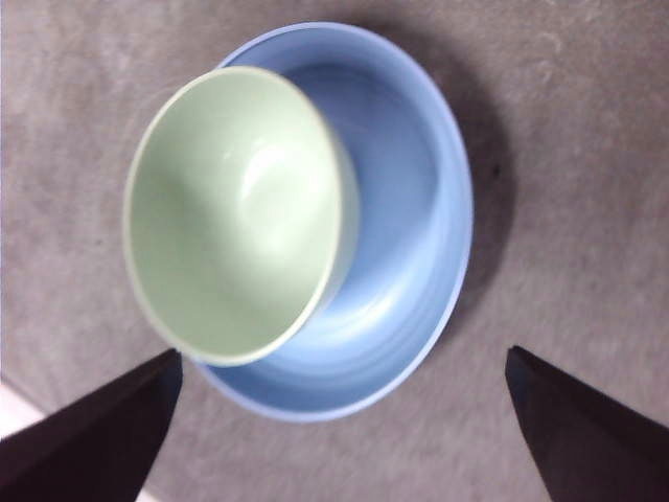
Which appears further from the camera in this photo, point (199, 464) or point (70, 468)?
point (199, 464)

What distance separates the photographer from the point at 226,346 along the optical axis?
8.98 inches

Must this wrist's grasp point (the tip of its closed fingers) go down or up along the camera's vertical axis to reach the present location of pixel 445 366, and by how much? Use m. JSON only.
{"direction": "down", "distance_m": 0.027}

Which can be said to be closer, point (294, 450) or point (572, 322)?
point (572, 322)

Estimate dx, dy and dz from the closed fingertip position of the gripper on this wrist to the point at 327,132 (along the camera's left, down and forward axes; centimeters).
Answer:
(0.7, -7.9, 7.6)

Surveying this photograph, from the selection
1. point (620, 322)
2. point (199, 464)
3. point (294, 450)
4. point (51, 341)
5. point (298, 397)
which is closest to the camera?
point (620, 322)

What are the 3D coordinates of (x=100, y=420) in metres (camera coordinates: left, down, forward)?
(0.045, 0.032, 0.089)

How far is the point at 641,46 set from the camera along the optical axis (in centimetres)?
19.2

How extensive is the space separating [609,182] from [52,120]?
0.419 metres

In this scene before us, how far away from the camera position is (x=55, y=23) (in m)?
0.404

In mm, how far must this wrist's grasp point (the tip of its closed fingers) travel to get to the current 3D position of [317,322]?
140

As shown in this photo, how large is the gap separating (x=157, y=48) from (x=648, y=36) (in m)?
0.301

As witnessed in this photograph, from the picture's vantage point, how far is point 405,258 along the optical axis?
0.777ft

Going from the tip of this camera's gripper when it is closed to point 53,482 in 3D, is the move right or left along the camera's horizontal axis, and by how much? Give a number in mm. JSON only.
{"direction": "left", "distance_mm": 48}

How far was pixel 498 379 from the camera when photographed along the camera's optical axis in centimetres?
21.8

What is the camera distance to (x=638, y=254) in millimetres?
191

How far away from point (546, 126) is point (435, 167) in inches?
2.01

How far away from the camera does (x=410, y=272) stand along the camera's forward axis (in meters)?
0.235

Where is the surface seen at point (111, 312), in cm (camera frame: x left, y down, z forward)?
(17.5, 4.7, 35.9)

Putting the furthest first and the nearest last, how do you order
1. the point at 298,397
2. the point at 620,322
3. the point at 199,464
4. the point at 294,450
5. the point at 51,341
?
1. the point at 51,341
2. the point at 199,464
3. the point at 294,450
4. the point at 298,397
5. the point at 620,322

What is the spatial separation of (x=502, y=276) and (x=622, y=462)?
144 mm

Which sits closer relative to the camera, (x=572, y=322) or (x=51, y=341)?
(x=572, y=322)

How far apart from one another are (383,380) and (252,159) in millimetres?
147

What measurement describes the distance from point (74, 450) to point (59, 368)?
1.210 feet

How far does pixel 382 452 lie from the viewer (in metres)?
0.246

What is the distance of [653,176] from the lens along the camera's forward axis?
189 mm

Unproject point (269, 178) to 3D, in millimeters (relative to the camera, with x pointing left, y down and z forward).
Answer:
(43, -42, 277)
